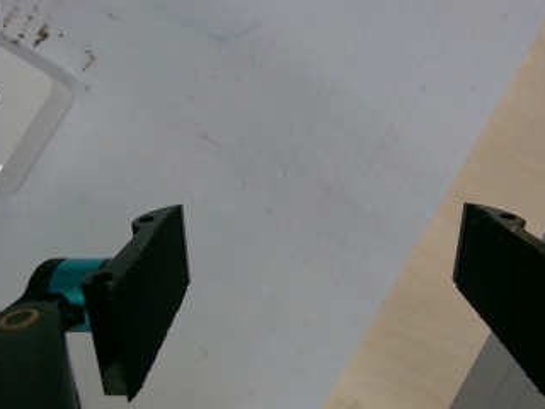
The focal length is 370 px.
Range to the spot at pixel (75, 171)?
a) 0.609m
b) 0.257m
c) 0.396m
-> b
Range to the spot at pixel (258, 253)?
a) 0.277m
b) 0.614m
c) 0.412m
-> a
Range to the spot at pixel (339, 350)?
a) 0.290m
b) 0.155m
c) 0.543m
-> a
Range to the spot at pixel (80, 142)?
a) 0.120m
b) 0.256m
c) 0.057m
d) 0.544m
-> b
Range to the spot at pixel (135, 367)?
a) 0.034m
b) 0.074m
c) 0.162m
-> b
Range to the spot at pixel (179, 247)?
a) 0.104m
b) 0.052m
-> a
